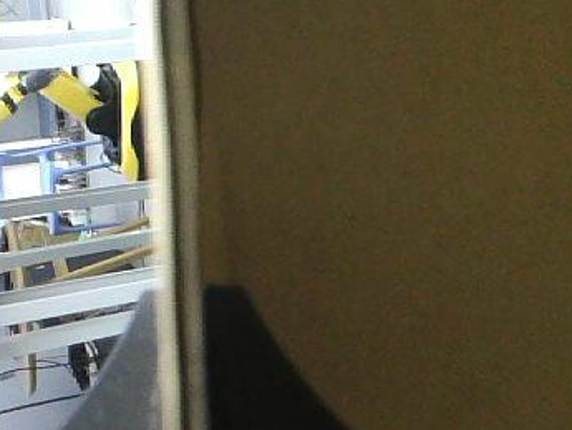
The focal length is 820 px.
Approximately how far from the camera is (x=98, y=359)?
2413mm

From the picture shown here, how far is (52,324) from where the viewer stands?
192.6cm

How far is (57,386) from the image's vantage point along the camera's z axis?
281.1 centimetres

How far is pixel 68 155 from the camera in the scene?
4613 mm

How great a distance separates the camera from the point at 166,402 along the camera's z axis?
8.7 centimetres

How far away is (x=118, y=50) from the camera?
1.796m

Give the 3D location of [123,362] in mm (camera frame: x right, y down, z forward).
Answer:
(-19, 17, 95)

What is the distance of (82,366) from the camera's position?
2502 millimetres

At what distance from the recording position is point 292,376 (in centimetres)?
9.3

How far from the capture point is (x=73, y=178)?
4597mm
